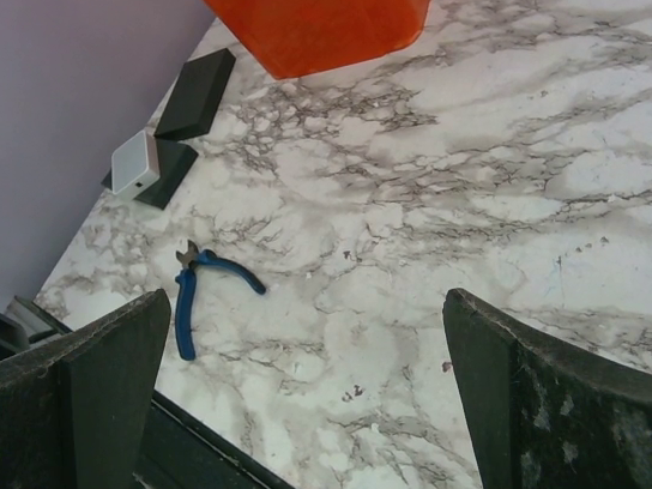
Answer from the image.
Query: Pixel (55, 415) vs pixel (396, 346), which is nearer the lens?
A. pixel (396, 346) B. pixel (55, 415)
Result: B
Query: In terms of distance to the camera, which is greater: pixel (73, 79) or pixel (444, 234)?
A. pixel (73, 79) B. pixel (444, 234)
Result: A
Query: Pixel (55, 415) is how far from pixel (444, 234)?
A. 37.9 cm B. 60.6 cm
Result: A
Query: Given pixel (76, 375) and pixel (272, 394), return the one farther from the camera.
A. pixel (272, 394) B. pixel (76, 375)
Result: A
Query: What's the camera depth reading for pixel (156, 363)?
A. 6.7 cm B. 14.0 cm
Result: B
